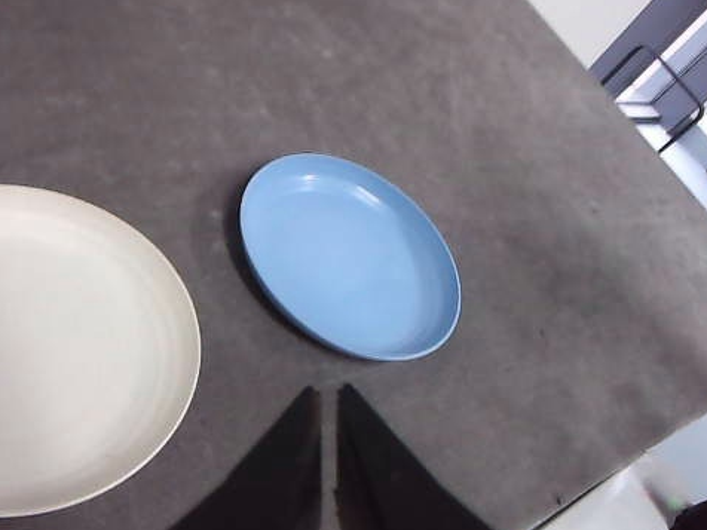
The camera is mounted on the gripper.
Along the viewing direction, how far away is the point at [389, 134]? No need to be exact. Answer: 0.70 m
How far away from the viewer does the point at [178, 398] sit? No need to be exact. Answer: 0.39 m
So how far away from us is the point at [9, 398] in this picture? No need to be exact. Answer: 0.36 m
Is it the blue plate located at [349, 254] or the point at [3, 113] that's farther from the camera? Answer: the blue plate located at [349, 254]
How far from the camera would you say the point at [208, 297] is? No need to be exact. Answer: 0.47 m
